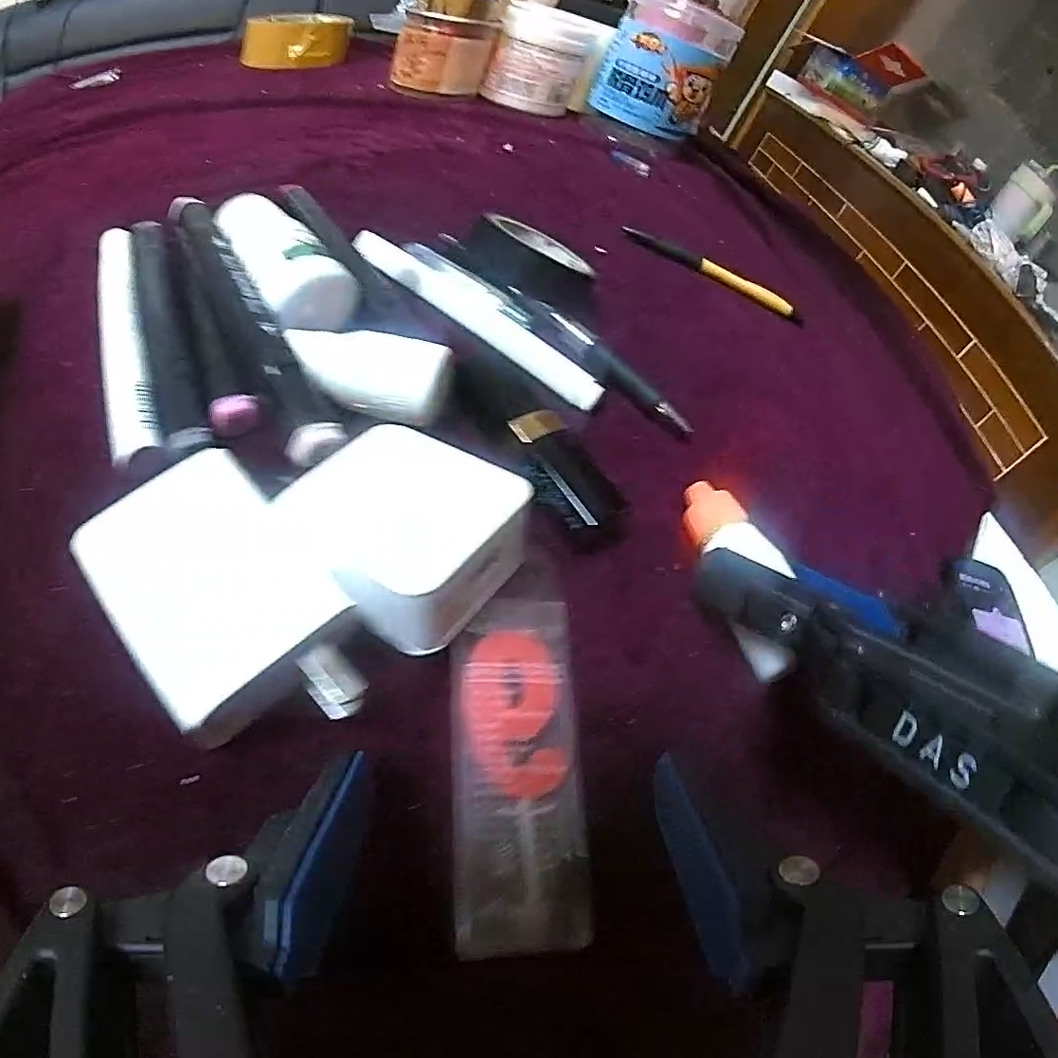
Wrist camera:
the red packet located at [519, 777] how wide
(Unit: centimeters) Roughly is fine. 3 centimeters
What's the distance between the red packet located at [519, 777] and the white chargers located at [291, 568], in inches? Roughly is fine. 3 inches
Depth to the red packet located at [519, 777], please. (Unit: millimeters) 132 millimeters
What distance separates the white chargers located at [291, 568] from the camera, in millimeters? 119 millimeters
